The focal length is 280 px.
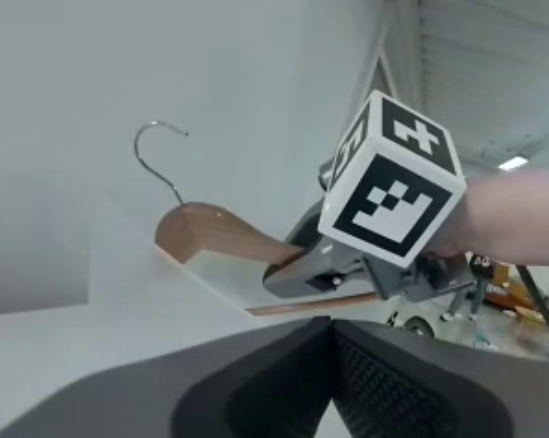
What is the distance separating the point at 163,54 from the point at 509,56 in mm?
2702

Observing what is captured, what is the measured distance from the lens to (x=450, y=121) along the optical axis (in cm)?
367.2

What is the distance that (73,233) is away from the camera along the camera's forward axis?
0.54 meters

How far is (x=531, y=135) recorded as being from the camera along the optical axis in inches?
108.41

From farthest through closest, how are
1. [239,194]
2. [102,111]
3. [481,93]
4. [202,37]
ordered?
1. [481,93]
2. [239,194]
3. [202,37]
4. [102,111]

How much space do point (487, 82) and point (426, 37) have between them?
2.967 feet

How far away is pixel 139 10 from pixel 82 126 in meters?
0.25

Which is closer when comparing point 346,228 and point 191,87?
point 346,228

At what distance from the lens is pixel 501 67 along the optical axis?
1828 mm

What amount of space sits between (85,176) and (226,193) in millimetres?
462

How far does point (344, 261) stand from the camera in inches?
7.64

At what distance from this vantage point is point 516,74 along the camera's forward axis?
1802 millimetres

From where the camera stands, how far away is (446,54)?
82.95 inches

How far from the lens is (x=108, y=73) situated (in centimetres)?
47.4

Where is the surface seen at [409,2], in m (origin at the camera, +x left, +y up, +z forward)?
(-0.924, 1.574, 1.503)

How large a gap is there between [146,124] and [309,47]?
765 millimetres

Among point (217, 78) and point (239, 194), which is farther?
point (239, 194)

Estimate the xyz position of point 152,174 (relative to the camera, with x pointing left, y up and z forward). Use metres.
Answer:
(0.295, 0.101, 0.658)

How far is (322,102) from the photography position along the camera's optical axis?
1.30 m

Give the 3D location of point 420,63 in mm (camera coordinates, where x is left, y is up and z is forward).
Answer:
(-1559, 1709, 2485)

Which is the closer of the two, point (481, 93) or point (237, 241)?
point (237, 241)

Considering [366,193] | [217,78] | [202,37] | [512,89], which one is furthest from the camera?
[512,89]

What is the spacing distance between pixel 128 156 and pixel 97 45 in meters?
0.23
